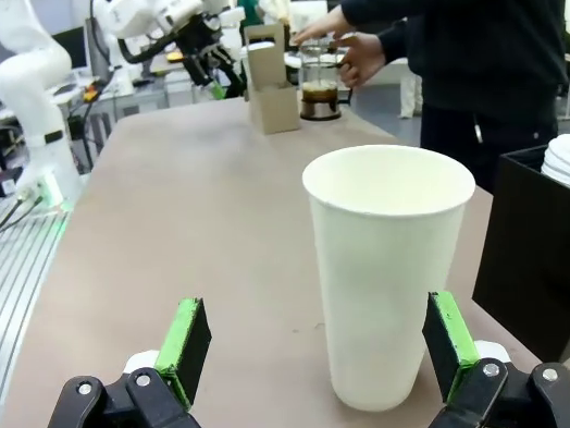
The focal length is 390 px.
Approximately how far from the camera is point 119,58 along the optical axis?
7.033 ft

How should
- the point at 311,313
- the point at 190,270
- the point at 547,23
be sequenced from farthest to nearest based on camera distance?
the point at 547,23
the point at 190,270
the point at 311,313

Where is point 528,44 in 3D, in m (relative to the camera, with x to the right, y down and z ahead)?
(0.401, -0.280, 0.528)

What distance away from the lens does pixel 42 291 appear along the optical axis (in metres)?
0.390

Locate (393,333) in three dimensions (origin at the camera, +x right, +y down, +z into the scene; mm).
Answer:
(58, 65, 203)

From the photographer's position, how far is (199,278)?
40.4cm

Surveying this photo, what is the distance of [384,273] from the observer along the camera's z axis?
7.15 inches

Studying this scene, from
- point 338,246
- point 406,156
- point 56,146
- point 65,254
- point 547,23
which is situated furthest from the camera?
point 56,146

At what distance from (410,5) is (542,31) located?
0.237 meters

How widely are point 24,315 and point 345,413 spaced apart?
22.48 inches

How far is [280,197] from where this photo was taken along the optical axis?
1.820ft

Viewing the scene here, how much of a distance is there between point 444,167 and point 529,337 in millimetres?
178

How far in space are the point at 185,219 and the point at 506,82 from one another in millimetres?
559

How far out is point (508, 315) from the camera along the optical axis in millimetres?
293

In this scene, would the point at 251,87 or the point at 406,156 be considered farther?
the point at 251,87

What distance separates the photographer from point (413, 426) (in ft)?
0.769

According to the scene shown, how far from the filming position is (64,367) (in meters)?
0.294

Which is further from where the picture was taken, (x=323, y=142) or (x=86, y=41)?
(x=86, y=41)

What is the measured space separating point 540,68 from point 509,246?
45.1 centimetres

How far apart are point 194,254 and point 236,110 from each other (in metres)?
0.666

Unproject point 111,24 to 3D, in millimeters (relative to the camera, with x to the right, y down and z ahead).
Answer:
(-363, -388, 703)

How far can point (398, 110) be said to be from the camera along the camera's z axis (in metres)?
4.541
